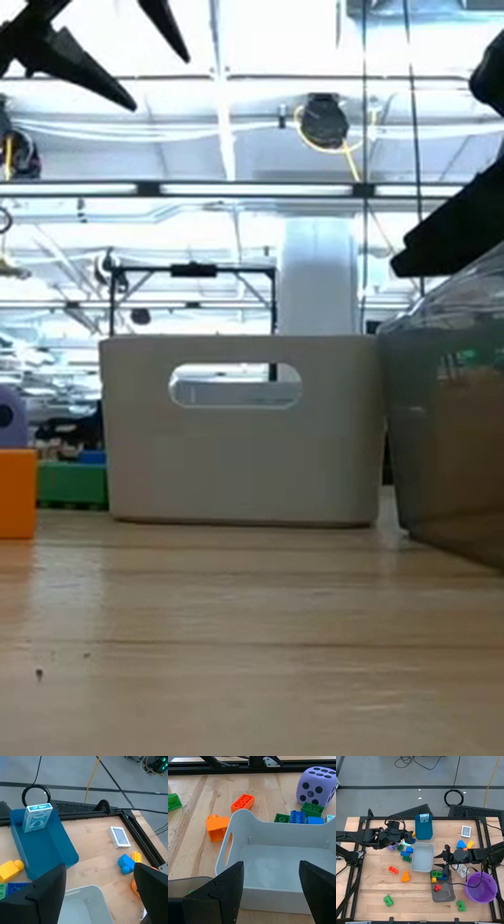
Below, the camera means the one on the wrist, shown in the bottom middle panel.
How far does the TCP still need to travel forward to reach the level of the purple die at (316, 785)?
26.7 centimetres
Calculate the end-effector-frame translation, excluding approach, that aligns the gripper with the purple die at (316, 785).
right 12.5 centimetres; up 5.4 centimetres
